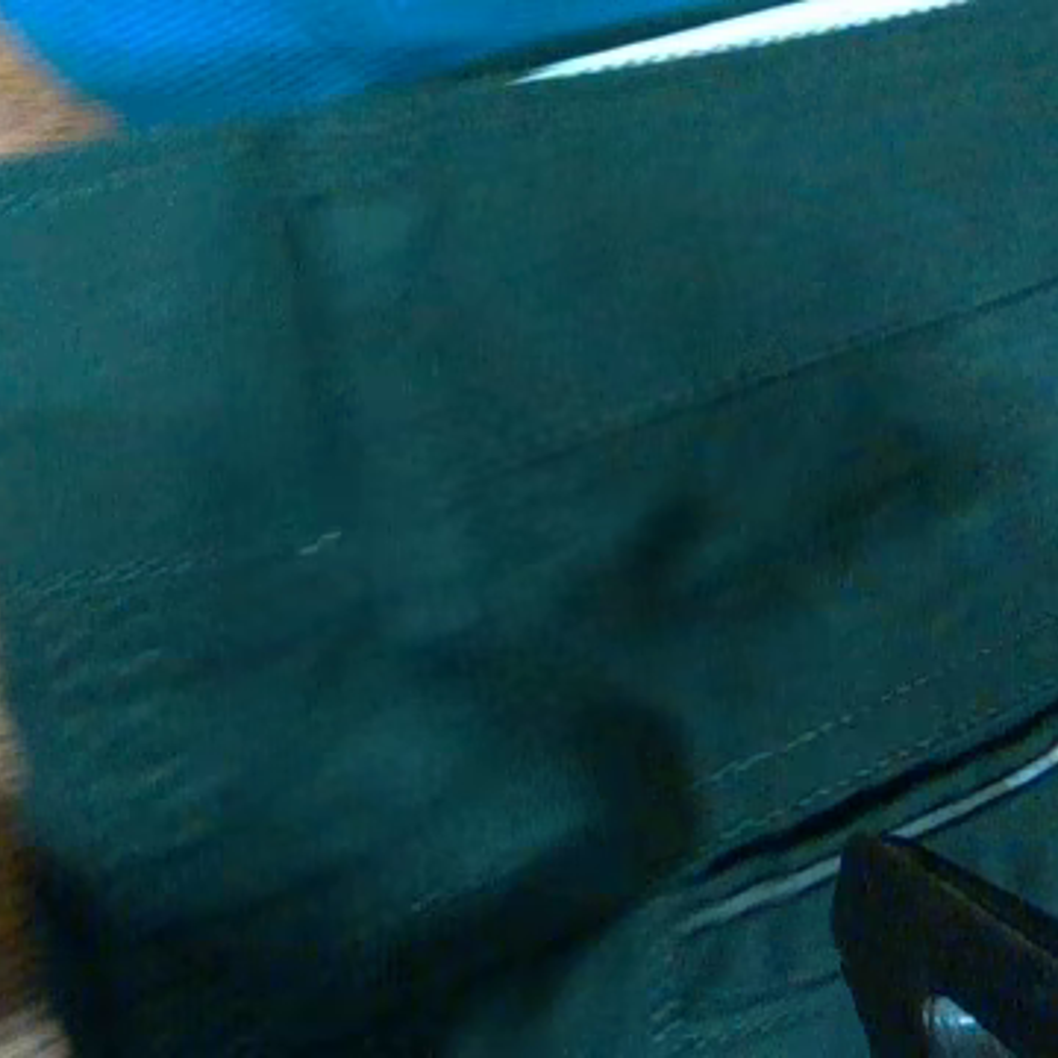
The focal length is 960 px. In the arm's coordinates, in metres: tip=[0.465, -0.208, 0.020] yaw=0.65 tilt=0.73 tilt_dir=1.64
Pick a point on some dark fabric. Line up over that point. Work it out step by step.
Dark fabric: pixel (421, 665)
Spot straight below the gripper: (311, 840)
Offset right in the image: about 0.014 m
Offset up in the image: about 0.021 m
Image right, in the arm's axes = (cos(yaw), sin(yaw)) = (cos(0.65), sin(0.65)) = (0.796, 0.605)
Image up, in the arm's axes = (-sin(yaw), cos(yaw)) = (-0.605, 0.796)
Move = offset right * image right + offset up * image up = 0.014 * (0.796, 0.605) + 0.021 * (-0.605, 0.796) = (-0.002, 0.025) m
Target = tip + move = (0.465, -0.208) + (-0.002, 0.025) = (0.463, -0.183) m
Length of the move = sqrt((-0.002)^2 + 0.025^2) = 0.025 m
Lined up before moving (within 0.02 m)? 0.025 >= 0.02, so no
